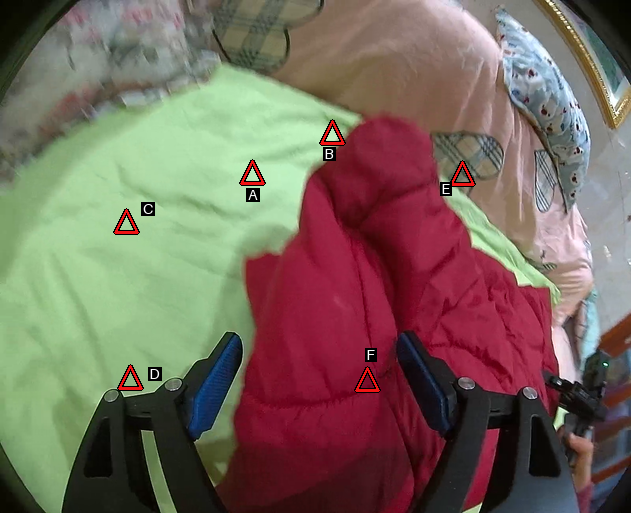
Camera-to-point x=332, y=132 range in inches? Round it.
13 inches
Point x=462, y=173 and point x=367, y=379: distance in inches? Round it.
19 inches
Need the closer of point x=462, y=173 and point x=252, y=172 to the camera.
point x=252, y=172
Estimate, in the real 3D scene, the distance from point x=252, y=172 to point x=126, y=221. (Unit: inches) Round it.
6 inches
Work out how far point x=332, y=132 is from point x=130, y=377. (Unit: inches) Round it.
15 inches
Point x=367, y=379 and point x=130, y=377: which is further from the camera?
point x=130, y=377
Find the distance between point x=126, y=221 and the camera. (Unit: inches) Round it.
7 inches
